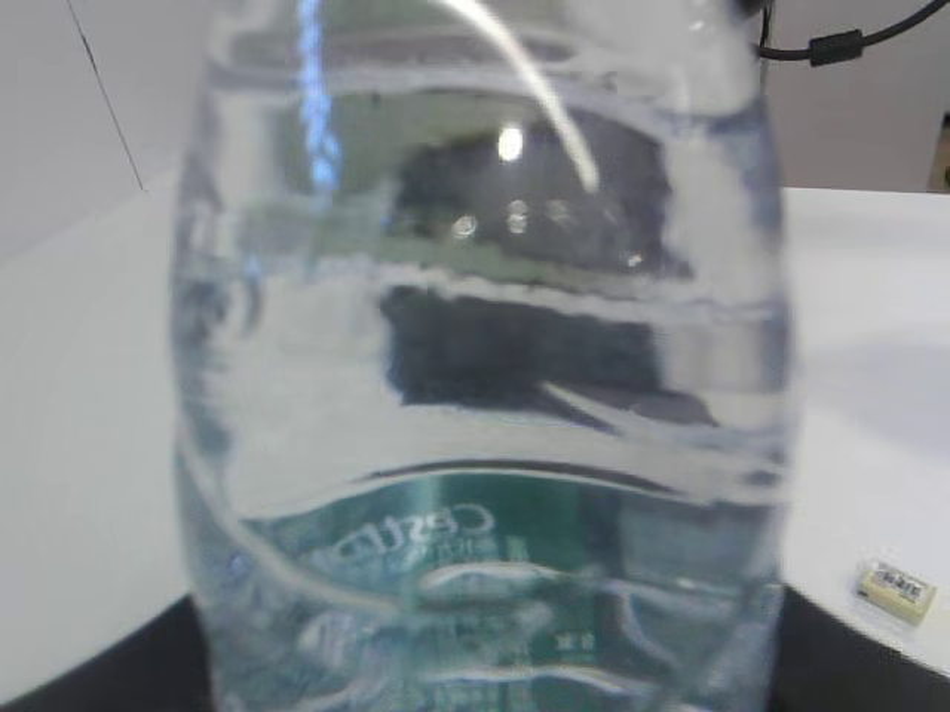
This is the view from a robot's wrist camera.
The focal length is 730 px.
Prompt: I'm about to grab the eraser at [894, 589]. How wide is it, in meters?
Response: 0.022 m

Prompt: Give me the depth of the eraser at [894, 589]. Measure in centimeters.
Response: 39.2 cm

